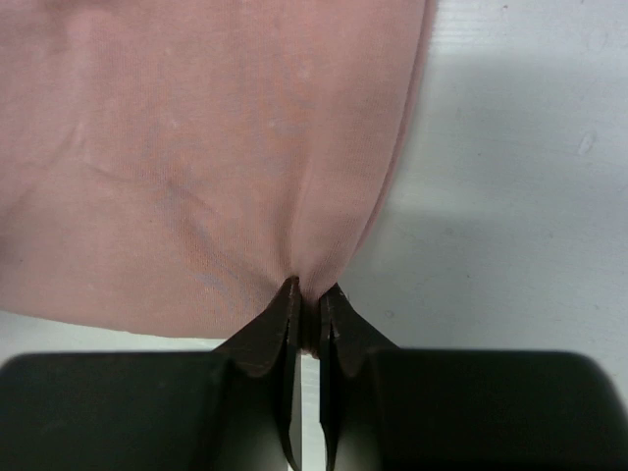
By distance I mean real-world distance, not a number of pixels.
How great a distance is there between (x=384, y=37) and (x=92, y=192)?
0.400 feet

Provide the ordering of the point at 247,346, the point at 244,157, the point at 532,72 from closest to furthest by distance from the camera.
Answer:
the point at 247,346
the point at 532,72
the point at 244,157

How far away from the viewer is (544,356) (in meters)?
0.033

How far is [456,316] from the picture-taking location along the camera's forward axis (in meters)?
0.143

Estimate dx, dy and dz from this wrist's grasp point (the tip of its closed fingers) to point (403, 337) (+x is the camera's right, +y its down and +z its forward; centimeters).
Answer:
(3.6, 1.9, 0.1)

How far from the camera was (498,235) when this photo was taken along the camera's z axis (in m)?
0.129

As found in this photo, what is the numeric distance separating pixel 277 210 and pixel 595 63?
0.105 metres

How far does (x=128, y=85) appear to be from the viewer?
136 mm

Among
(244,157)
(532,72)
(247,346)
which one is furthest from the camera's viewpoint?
(244,157)

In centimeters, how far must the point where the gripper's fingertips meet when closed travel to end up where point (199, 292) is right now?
4.4

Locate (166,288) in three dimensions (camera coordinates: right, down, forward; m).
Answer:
(-0.058, 0.022, 0.155)

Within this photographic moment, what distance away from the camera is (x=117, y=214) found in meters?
0.151

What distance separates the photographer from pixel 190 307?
155mm

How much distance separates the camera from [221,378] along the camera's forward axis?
0.040 m

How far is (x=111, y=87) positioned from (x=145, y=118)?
0.65 inches

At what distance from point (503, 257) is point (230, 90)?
10.8 cm

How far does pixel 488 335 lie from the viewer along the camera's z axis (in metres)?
0.142

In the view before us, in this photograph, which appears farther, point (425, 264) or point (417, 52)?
point (425, 264)

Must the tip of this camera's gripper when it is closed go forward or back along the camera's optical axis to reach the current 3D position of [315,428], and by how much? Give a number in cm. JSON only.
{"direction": "forward", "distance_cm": 2.7}

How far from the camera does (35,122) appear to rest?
14.6 cm

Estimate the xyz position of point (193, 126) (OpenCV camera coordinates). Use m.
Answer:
(-0.041, -0.038, 0.134)

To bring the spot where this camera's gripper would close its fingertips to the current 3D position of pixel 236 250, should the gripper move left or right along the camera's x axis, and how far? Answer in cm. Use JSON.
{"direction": "left", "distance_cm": 2.7}

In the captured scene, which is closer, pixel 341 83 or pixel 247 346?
pixel 247 346

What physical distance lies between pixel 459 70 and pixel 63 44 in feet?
0.444

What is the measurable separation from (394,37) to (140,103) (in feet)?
0.293

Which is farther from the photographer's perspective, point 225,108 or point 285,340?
point 225,108

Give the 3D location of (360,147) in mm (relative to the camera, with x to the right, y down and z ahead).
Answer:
(16, -28, 127)
